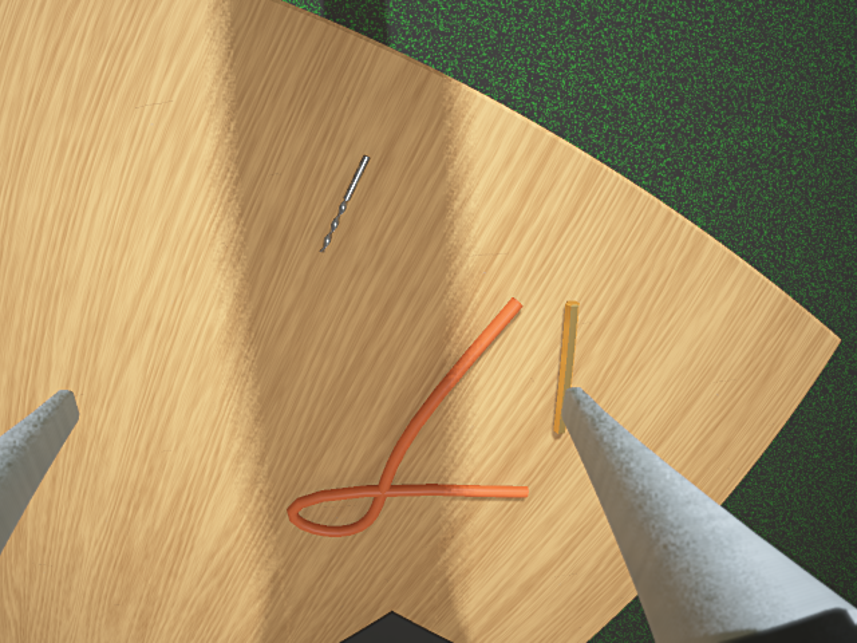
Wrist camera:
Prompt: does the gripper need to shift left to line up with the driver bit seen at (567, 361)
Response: No

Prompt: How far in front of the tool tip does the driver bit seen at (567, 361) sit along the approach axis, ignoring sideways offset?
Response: 15.9 cm forward.

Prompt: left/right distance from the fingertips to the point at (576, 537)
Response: Estimate: 15.1 cm to the right.

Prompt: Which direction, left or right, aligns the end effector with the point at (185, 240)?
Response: Going by the photo, left.

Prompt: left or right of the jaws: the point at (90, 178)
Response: Left!

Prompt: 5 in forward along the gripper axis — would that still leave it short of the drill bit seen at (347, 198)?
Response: Yes

